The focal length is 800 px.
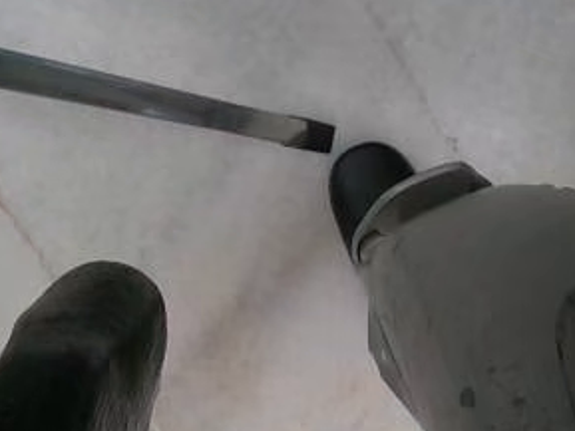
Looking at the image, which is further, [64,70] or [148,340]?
[64,70]

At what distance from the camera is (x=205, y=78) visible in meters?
0.59

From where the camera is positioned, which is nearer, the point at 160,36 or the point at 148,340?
the point at 148,340

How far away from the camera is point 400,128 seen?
0.59 m

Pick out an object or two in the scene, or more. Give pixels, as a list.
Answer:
- metal bar (22,78)

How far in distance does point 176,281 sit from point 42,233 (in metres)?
0.11

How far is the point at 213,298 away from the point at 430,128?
20.5 cm

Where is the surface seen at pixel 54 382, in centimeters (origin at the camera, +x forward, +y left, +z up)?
(6.8, 2.0, -1.4)

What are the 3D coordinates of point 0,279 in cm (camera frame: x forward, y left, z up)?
(61.3, 21.8, -4.9)

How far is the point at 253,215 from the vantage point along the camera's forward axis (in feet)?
1.96

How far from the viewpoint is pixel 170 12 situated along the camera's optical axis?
0.59 metres

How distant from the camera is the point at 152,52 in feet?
1.93

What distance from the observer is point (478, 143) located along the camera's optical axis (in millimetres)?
587

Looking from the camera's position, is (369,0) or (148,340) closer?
(148,340)

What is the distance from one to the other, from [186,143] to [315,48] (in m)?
0.12

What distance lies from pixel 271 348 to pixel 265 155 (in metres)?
0.15

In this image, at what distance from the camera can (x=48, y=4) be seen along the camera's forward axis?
586mm

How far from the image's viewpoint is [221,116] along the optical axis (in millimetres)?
537
